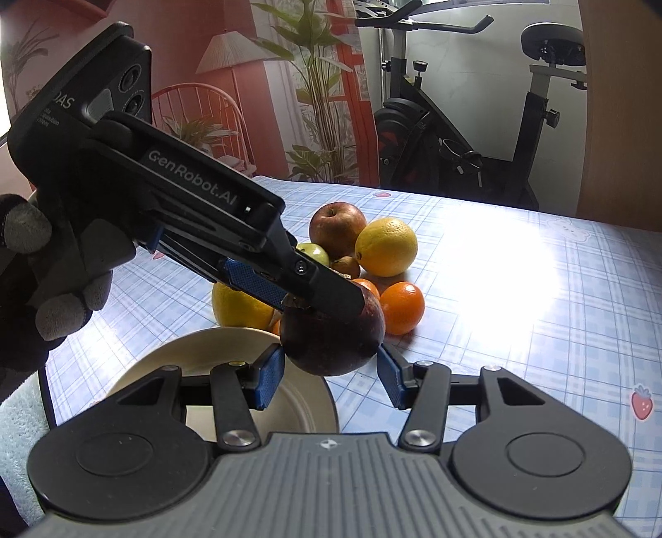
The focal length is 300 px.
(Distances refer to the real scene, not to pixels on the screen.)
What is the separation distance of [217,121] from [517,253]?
35.95 inches

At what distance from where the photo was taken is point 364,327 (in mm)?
131

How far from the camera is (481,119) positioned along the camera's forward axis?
3.540ft

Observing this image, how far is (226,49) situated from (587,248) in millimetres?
1034

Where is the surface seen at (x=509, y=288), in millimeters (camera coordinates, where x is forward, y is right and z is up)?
(253, 171, -16)

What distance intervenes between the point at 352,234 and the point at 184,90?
2.693 ft

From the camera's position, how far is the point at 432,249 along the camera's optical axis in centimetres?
32.9

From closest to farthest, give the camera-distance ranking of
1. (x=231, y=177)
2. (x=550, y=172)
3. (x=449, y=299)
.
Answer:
(x=231, y=177)
(x=449, y=299)
(x=550, y=172)

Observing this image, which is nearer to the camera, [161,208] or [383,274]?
[161,208]

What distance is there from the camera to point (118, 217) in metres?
0.12

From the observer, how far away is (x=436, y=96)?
47.24 inches

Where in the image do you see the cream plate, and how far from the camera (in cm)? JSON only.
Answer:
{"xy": [173, 356], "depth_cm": 23.5}

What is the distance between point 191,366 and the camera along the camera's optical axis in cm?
23.7

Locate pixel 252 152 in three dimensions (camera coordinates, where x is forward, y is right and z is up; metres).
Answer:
(0.963, -0.252, 0.399)

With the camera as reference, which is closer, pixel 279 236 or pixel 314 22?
pixel 279 236

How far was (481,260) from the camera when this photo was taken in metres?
0.29

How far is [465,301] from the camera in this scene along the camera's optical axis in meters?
0.25

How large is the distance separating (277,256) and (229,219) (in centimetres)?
2.7

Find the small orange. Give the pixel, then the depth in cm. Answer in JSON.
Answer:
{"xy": [402, 307], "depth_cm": 22.6}
